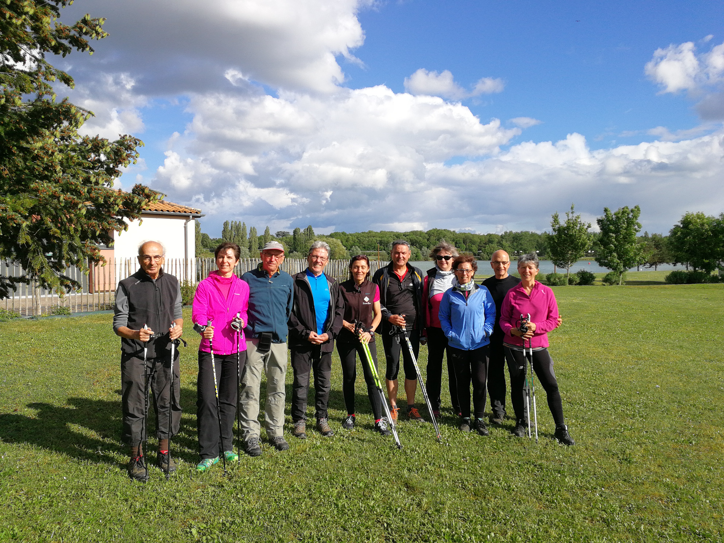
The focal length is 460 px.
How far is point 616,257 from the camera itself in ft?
143

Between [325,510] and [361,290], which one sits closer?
[325,510]

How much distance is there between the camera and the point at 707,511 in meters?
3.75

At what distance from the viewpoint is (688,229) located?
153ft

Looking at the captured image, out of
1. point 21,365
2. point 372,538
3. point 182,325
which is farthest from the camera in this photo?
point 21,365

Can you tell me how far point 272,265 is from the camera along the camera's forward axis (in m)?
4.89

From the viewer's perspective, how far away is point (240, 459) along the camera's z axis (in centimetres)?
461

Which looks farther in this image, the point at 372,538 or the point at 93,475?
the point at 93,475

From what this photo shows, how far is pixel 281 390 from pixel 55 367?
575 centimetres

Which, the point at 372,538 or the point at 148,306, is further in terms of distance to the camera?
the point at 148,306

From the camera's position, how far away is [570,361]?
967cm

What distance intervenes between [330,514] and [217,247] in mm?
2680

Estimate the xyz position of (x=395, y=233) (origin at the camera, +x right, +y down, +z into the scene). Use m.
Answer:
(4.94, -5.59, 67.31)

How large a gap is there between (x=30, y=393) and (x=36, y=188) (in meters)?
3.09

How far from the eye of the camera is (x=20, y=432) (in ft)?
17.2

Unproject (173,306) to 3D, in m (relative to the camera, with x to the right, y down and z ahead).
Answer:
(-1.83, 0.34, 4.43)

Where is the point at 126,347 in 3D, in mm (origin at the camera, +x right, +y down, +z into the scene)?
(-2157, 700, 4180)

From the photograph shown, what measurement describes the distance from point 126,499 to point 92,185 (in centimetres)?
579

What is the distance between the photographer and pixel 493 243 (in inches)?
2795

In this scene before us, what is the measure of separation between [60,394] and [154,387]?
3.47 m

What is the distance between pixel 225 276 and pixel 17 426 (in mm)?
3325

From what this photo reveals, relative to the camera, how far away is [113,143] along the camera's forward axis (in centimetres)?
855

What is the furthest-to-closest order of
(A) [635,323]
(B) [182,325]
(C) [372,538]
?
(A) [635,323]
(B) [182,325]
(C) [372,538]
